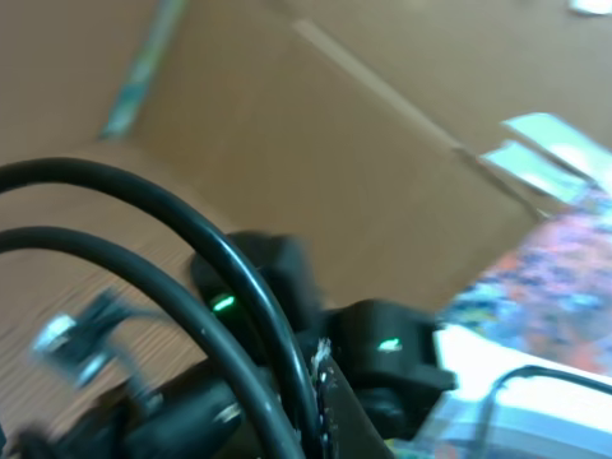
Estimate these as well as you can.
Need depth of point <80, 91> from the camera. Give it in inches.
Depth: 30 in.
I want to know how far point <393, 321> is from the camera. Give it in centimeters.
I'd estimate 28 cm.
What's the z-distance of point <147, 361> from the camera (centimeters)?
It's 60 cm away.
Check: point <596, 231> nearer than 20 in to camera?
No
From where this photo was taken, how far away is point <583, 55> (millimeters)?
Close to 672 mm.
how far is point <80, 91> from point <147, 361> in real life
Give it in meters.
Around 0.51 m.
